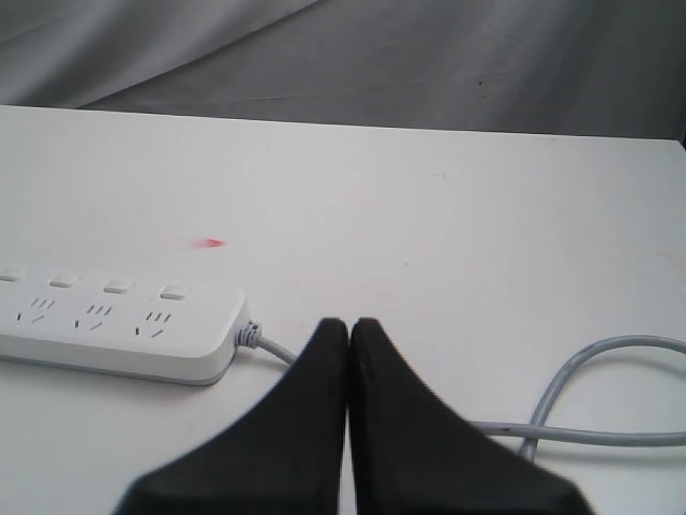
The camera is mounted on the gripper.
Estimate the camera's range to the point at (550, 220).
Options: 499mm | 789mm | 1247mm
499mm
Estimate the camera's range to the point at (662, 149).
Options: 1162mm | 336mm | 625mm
625mm
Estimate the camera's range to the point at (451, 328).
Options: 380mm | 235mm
380mm
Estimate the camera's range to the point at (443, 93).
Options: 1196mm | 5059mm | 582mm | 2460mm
1196mm
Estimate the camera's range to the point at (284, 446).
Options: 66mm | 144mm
66mm
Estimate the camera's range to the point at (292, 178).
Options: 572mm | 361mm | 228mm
572mm
